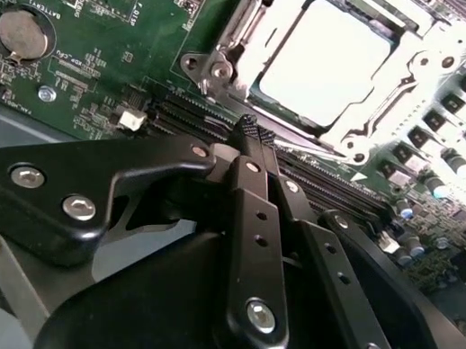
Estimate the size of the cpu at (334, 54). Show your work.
Real span ≈ 4.4 cm
Endpoints: (297, 113), (357, 19)
Apparent span = √((357 - 297)² + (113 - 19)²) = 112 px
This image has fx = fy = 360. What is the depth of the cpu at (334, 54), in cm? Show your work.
Distance = focal length × real span / apparent span = 360 × 4.4 / 112 = 14.1 cm
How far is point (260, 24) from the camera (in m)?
0.139
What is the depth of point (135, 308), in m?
0.062
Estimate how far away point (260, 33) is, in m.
0.141
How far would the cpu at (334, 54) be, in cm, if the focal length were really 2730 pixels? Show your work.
Distance = focal length × real span / apparent span = 2730 × 4.4 / 112 = 107.3 cm
